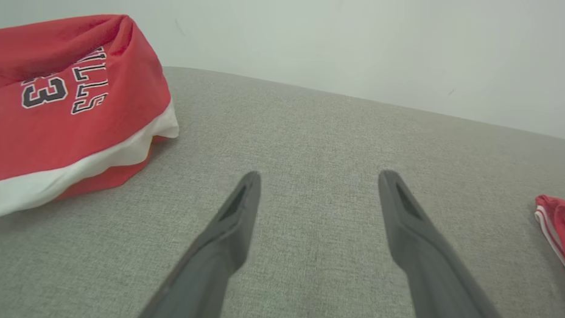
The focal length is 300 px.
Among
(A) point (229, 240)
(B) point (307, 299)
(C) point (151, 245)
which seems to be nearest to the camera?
(A) point (229, 240)

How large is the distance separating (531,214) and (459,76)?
41.1 cm

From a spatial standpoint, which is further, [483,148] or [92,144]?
[483,148]

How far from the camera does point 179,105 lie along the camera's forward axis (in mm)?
355

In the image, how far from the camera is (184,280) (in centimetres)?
6.8

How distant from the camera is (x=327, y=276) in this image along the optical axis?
0.611 feet

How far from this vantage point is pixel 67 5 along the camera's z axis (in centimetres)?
62.9

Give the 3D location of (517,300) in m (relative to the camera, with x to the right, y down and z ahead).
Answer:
(0.161, 0.097, 0.177)

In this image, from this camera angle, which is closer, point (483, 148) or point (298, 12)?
point (483, 148)

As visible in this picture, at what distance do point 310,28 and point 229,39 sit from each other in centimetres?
16.3

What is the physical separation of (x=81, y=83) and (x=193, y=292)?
0.212m

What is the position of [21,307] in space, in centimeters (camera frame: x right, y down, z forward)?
(-14.4, 8.2, 16.5)

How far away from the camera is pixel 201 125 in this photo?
31.4cm

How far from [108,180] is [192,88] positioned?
8.20 inches

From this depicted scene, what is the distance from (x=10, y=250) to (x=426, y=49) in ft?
2.088

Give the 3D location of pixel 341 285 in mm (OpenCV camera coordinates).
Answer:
(38, 82, 182)

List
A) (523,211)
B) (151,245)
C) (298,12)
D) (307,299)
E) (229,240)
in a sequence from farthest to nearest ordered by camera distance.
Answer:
(298,12) > (523,211) > (151,245) > (307,299) > (229,240)

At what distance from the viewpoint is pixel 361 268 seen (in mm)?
191

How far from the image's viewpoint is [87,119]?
21.1 cm

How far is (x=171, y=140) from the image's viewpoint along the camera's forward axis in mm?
289

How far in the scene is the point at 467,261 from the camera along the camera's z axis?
7.83 inches

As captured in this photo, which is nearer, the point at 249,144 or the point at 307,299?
the point at 307,299

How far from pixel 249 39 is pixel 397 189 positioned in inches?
22.63
